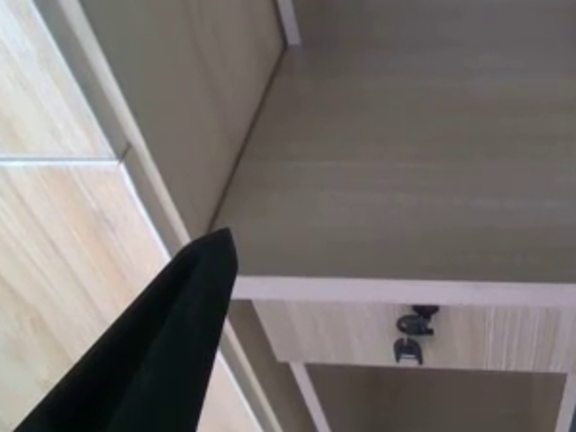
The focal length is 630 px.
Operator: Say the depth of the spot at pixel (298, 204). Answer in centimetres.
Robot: 50.8
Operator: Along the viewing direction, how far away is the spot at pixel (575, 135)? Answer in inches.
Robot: 19.7
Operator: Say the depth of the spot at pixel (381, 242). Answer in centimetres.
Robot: 46.5
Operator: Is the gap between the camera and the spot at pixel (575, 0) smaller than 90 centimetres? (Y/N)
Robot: Y
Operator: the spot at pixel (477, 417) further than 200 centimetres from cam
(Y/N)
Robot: N
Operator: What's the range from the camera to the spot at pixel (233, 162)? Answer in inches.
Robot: 21.6
